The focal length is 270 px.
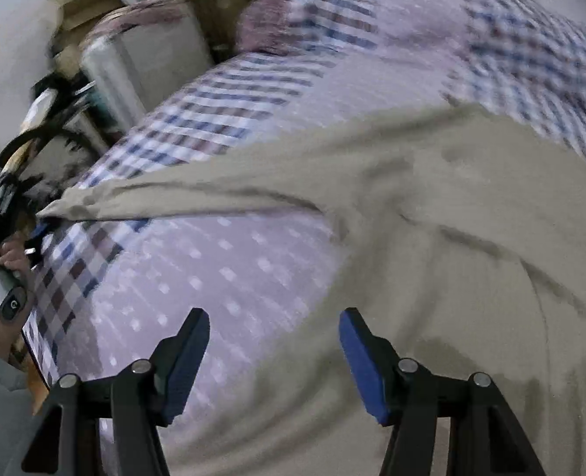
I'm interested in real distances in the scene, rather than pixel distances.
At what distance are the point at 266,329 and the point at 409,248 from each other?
122 millimetres

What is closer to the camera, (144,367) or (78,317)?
(144,367)

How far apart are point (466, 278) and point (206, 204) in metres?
0.251

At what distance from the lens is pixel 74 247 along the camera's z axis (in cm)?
26.8

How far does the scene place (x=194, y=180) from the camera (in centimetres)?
29.9

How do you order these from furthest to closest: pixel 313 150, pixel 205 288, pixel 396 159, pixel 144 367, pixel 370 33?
pixel 370 33 → pixel 313 150 → pixel 396 159 → pixel 205 288 → pixel 144 367

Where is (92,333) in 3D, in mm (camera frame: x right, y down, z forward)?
(-193, 93, 194)

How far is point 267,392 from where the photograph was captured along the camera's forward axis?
147 mm

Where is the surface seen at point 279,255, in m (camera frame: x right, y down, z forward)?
(-0.011, 0.014, 0.211)

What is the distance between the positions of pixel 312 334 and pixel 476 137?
32.6cm

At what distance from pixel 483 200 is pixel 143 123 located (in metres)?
0.573

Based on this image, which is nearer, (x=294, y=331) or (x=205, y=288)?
(x=294, y=331)

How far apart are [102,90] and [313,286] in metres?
1.170

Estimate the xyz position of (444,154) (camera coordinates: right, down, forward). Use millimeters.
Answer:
(174, -95, 261)

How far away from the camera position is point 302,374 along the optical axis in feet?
0.493

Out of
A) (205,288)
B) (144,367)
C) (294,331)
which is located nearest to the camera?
(144,367)

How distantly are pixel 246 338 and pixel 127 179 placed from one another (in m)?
0.307

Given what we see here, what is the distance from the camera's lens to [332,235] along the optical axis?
0.213 metres

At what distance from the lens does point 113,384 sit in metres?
0.056

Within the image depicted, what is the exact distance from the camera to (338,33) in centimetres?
51.7

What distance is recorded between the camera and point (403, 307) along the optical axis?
0.168 metres

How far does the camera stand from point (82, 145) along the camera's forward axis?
891 millimetres

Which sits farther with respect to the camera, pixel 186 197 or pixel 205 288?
pixel 186 197
